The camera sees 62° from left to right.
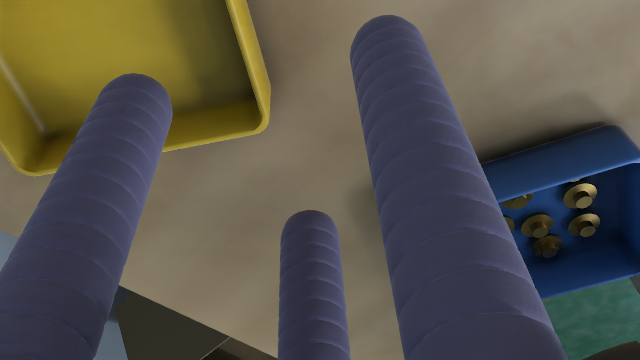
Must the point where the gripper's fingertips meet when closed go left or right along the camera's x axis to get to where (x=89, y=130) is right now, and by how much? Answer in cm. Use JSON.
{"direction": "left", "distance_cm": 3.4}

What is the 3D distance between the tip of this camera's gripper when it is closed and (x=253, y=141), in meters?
0.118

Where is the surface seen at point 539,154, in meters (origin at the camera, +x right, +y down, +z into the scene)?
(0.106, -0.012, 0.258)

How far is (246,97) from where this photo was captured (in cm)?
23.6

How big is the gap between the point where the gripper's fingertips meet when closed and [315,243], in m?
0.033

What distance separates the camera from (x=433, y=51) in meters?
0.231

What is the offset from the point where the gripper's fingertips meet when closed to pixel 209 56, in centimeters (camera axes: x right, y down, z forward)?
(-3.6, -3.7, 8.5)

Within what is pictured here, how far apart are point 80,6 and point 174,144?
0.064 meters

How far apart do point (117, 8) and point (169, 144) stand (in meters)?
0.056

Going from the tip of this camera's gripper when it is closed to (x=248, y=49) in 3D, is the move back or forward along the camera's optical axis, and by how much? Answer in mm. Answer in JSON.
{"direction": "forward", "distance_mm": 55}

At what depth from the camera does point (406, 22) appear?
114 mm

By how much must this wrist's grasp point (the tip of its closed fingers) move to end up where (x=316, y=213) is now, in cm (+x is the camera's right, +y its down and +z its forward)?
(1.0, 2.4, 1.2)

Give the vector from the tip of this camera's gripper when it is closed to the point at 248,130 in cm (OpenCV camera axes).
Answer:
(-1.8, -0.6, 7.7)

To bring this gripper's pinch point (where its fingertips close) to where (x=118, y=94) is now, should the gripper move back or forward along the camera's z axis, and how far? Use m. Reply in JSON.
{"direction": "back", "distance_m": 0.025}

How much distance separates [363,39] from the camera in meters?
0.113

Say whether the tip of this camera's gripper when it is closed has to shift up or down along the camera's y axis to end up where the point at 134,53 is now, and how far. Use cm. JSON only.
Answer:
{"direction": "up", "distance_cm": 3.8}

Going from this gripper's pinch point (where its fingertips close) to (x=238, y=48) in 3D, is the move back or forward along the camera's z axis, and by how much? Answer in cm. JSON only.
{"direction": "forward", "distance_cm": 8.3}

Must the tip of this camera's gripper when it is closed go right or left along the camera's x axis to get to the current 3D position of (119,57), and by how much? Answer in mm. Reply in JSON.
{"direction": "left", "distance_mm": 73}

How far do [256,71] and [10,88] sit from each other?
109 mm

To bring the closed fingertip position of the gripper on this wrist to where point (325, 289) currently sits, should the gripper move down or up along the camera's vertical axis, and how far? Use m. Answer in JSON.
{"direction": "down", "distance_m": 0.041}
